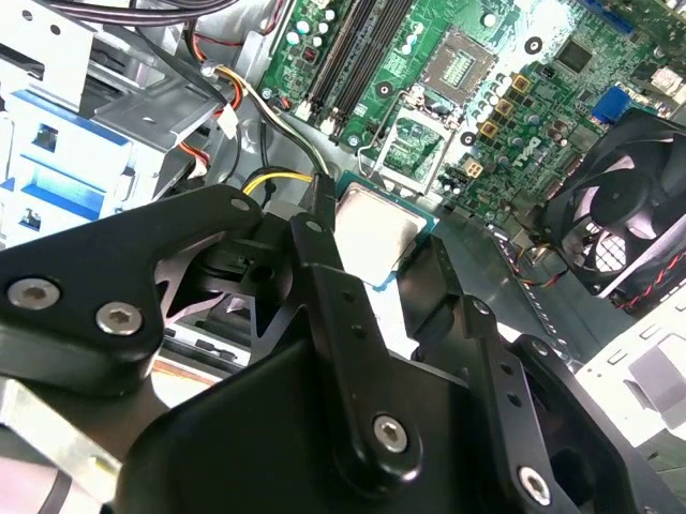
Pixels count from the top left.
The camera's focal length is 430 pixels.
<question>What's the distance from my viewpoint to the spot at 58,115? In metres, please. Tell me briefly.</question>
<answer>The spot at 58,115 is at a depth of 0.168 m.</answer>
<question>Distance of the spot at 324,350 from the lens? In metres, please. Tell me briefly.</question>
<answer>The spot at 324,350 lies at roughly 0.076 m from the camera.</answer>
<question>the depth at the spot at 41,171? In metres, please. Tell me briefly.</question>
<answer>The camera sees the spot at 41,171 at a depth of 0.183 m.</answer>
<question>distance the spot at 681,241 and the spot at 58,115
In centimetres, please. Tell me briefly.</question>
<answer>The distance of the spot at 681,241 from the spot at 58,115 is about 28.6 cm.</answer>
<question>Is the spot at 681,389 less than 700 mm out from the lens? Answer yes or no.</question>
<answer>yes</answer>
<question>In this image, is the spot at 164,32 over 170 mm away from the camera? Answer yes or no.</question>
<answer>yes</answer>
